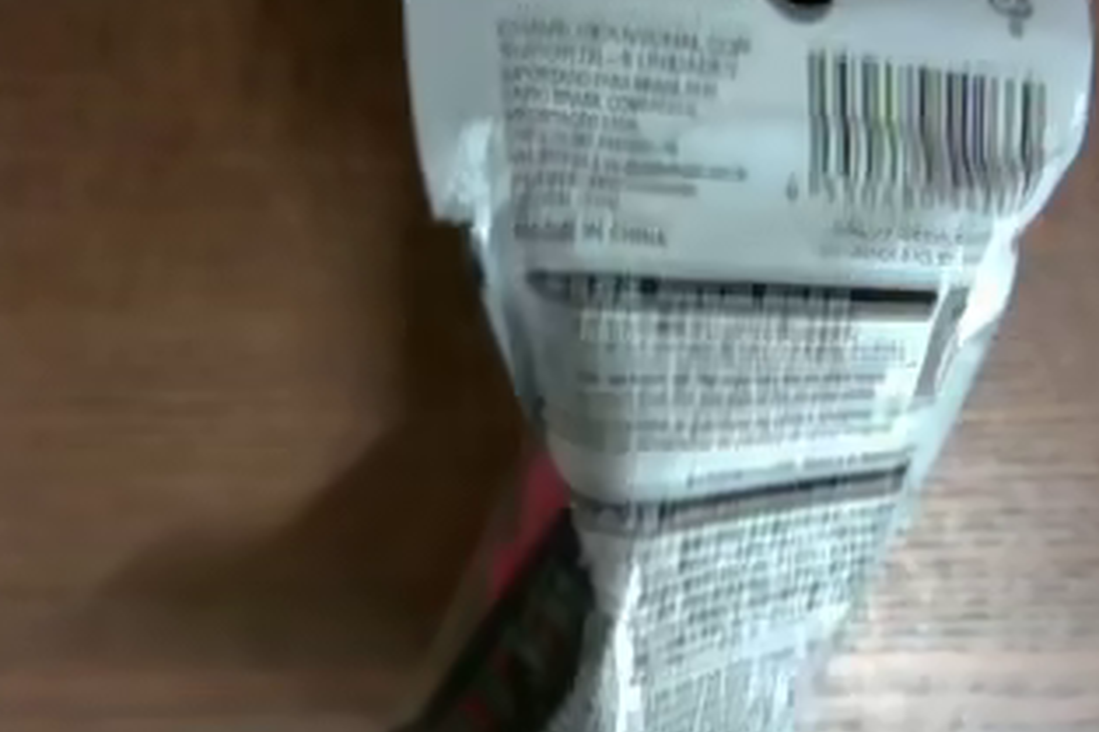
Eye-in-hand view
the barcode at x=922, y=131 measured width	1.3 cm.
